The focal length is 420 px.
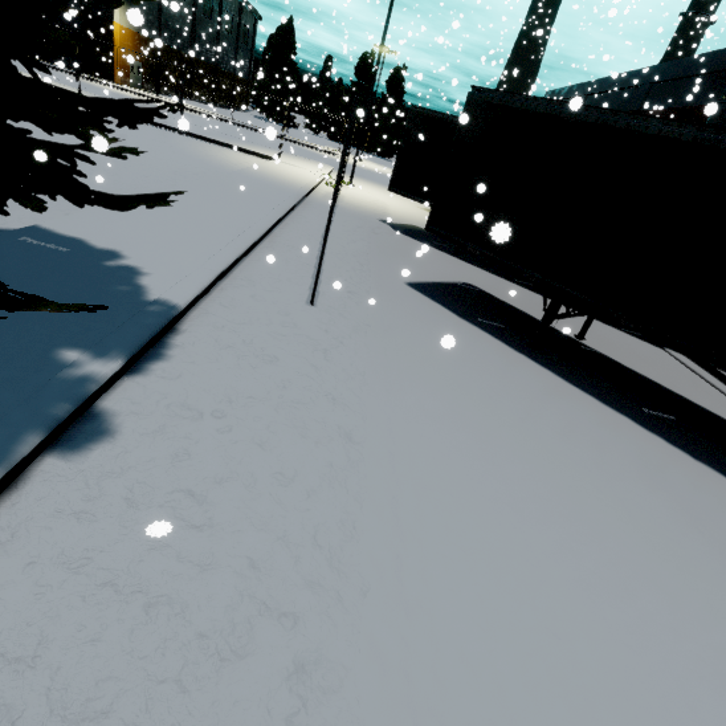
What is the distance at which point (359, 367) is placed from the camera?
5.93 m

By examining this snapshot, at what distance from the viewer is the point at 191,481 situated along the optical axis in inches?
134

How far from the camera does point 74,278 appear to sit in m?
5.53

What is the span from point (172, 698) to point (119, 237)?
22.9ft

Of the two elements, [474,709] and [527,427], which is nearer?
[474,709]

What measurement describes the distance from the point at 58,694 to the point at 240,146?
26818mm

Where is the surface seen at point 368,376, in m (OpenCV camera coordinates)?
(0.09, 0.19, 5.83)

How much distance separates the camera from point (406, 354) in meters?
6.80

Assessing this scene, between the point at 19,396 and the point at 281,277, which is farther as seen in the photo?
the point at 281,277

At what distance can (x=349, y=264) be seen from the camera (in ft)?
32.9

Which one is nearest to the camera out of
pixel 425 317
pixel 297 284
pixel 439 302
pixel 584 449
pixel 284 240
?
pixel 584 449

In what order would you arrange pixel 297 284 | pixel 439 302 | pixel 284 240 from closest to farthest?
1. pixel 297 284
2. pixel 439 302
3. pixel 284 240

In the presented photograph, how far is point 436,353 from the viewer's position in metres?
7.15

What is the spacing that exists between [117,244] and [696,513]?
9023mm

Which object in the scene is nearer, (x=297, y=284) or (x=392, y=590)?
(x=392, y=590)

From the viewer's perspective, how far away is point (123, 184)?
10.8 meters

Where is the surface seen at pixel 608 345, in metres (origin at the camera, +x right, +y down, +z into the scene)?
(6.12, -0.45, 10.36)

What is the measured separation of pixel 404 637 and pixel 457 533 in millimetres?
1154

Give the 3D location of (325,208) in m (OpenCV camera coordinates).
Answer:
(-1.35, -5.60, 15.50)

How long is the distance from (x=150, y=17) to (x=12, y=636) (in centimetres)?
6224

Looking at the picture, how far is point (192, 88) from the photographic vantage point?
59.6m

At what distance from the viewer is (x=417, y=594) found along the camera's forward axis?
316 cm

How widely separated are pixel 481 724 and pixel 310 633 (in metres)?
1.16
